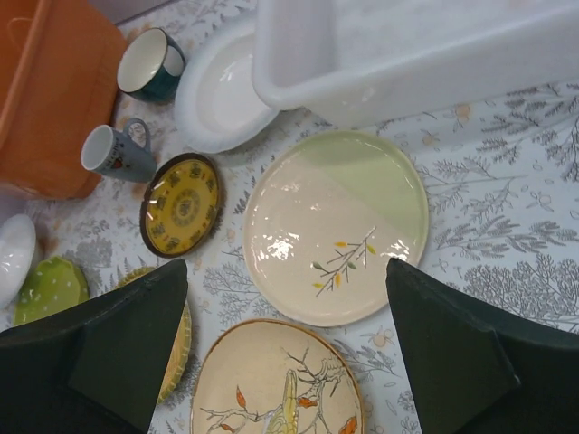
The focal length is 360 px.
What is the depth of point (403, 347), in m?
0.127
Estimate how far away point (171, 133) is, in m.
0.562
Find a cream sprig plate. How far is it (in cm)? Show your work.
Pixel: (335, 226)
Edges: (273, 305), (396, 148)
Size in the image = sqrt((396 - 273)^2 + (305 - 148)^2) = 199 px
Real size: about 20.7 cm
Distance = focal length * real size / size in the image = 360 * 20.7 / 199 = 37.4 cm
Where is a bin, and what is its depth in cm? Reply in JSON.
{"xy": [407, 63], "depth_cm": 25.1}
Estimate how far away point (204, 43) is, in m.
0.515
